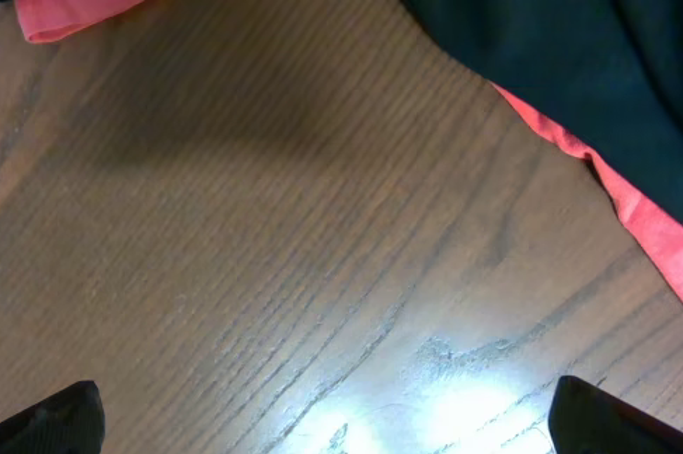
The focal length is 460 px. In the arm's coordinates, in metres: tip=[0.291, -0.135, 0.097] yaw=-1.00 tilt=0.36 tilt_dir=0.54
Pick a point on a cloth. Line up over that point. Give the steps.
Cloth: at (645, 72)
Where the gripper would land: (320, 312)
Error right in the image ~ 0.129 m
Error up in the image ~ 0.101 m
Image right, in the arm's axes = (cos(yaw), sin(yaw)) = (cos(-1.00), sin(-1.00)) = (0.540, -0.841)
Image up, in the arm's axes = (-sin(yaw), cos(yaw)) = (0.841, 0.540)
Move = error right * image right + error up * image up = 0.129 * (0.540, -0.841) + 0.101 * (0.841, 0.540) = (0.155, -0.054) m
New position = tip + move = (0.291, -0.135) + (0.155, -0.054) = (0.446, -0.189) m
Distance to move = sqrt(0.155**2 + (-0.054)**2) = 0.164 m
Lined up before moving (within 0.02 m)? 0.164 >= 0.02, so no
